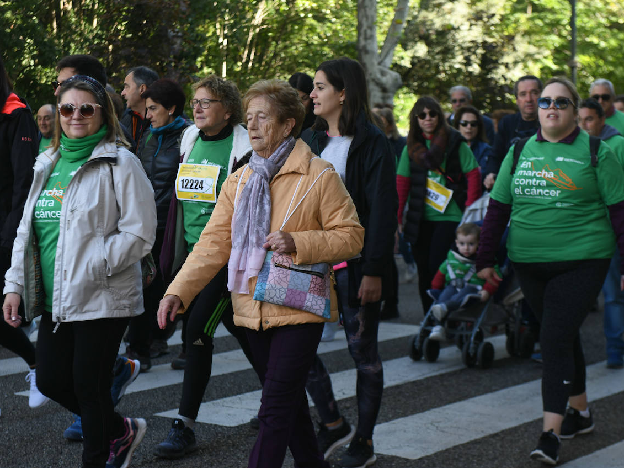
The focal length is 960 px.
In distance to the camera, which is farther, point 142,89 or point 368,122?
point 142,89

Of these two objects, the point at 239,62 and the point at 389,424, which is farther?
the point at 239,62

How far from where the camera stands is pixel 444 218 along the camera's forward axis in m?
8.33

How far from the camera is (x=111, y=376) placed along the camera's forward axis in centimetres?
437

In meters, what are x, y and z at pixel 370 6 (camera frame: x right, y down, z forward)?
(1.14, -4.42, 18.69)

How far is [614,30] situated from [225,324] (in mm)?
39828

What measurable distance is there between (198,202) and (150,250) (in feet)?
3.20

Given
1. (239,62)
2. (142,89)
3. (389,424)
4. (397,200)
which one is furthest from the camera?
(239,62)

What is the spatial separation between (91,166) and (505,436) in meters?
2.95

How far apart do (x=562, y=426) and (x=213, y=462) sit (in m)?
2.13

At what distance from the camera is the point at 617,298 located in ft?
26.2

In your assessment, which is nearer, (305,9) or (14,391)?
(14,391)

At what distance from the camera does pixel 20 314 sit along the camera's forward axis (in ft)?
14.6

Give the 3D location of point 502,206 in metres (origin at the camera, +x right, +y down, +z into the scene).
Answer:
(1.11, -0.16, 5.57)

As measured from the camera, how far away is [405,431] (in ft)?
18.6

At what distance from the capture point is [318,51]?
23.2m

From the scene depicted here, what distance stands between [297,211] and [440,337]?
4020 millimetres

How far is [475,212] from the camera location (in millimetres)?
8306

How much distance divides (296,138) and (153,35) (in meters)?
11.3

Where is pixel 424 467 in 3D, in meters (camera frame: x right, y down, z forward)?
(0.58, 1.21, 4.99)

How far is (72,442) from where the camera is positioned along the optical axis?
522 centimetres

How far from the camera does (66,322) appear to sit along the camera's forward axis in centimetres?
417

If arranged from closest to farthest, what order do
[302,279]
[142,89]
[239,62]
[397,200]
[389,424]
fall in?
[302,279] → [397,200] → [389,424] → [142,89] → [239,62]
